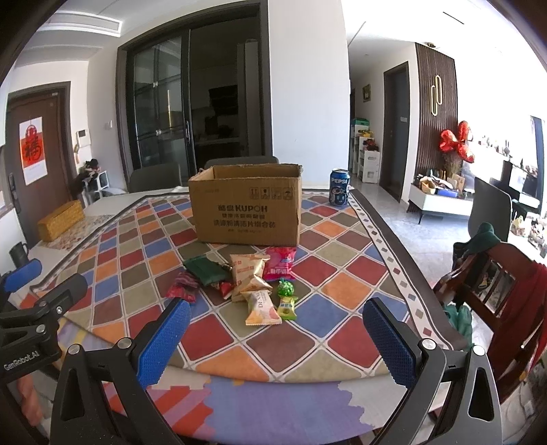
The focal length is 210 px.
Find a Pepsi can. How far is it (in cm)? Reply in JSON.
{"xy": [339, 187], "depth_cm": 61.1}
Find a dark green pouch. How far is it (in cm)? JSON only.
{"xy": [205, 272], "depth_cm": 33.7}
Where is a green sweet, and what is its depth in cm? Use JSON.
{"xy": [285, 289], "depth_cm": 31.4}
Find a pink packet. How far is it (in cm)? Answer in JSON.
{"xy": [279, 264], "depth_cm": 35.8}
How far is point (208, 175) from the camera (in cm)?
49.9
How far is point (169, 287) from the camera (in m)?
0.345
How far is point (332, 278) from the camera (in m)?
0.358
